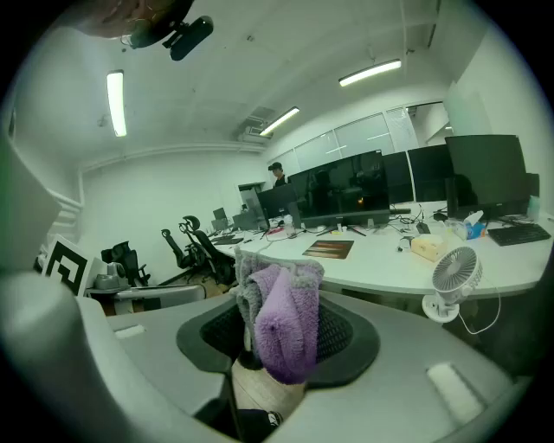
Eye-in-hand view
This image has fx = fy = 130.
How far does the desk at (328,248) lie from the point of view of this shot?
68.1 cm
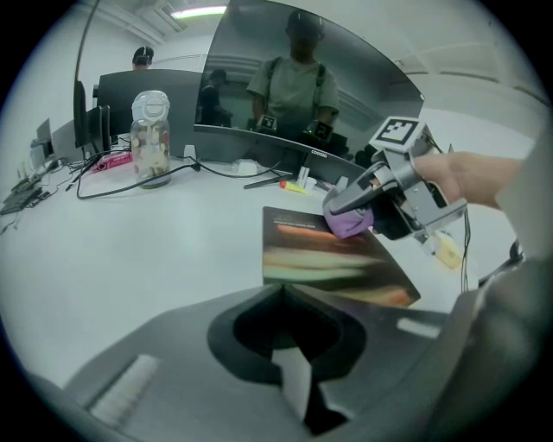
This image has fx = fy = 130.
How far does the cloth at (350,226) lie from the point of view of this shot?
19.4 cm
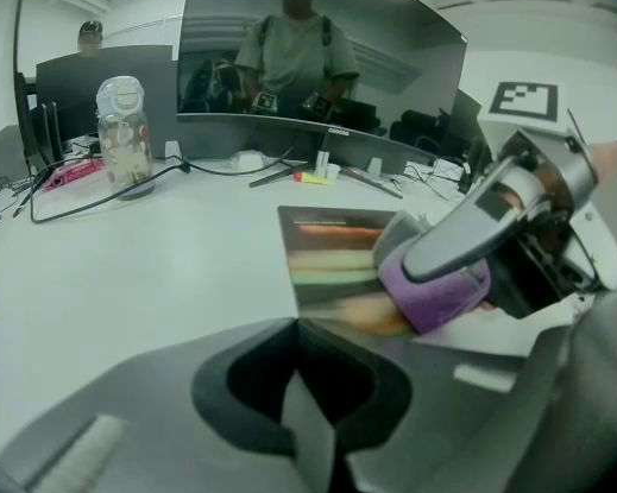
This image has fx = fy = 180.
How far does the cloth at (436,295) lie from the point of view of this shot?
10.6 cm
